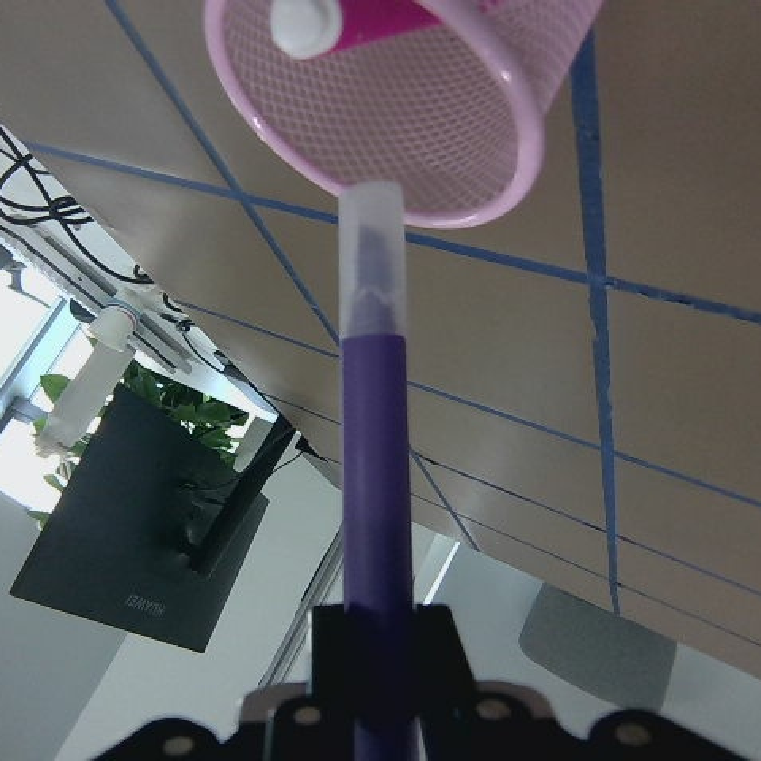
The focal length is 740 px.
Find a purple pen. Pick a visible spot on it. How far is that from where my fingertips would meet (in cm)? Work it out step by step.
Where the fingertips would meet: pixel (380, 647), depth ≈ 16.0 cm
Purple pen: pixel (373, 260), depth ≈ 16.6 cm
Ahead = object depth − fingertip depth = 16.6 − 16.0 = 0.6 cm
Right of the fingertips ≈ -0.1 cm
Down from the fingertips ≈ -8.5 cm
Distance = √(ahead² + right² + down²) = √(0.6² + (-0.1)² + (-8.5)²) = 8.5 cm
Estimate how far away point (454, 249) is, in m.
0.418
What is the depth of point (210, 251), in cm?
61.9
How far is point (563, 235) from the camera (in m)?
0.356
